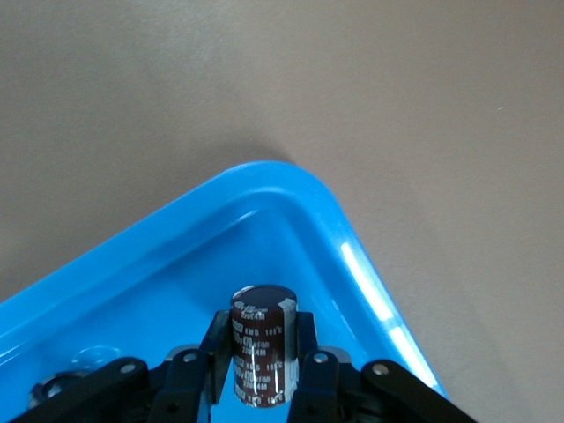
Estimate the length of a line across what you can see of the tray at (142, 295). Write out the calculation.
True size ≈ 15.7 cm
Opposite edges: (11, 298), (378, 277)
Size in pixels = sqrt((378 - 11)^2 + (298 - 277)^2) = 368 px
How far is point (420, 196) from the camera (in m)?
0.181
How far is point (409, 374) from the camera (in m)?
0.107
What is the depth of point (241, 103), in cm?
17.2
